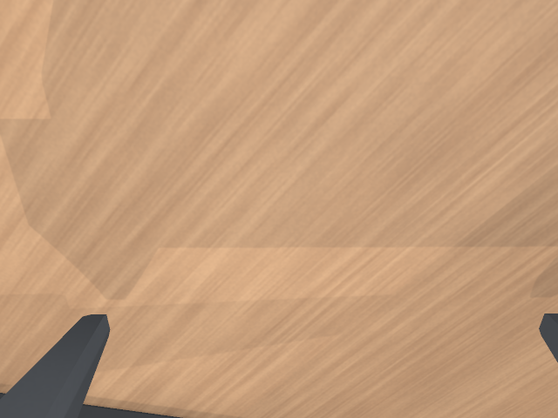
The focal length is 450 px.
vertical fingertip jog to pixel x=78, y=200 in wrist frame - up by 24 mm
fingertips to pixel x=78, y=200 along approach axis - 7 mm
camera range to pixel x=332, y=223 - 88 mm
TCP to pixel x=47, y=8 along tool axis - 7 mm
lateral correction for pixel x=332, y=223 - right by 1 mm
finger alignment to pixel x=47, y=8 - left by 45 mm, up by 57 mm
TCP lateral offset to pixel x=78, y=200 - left by 47 mm
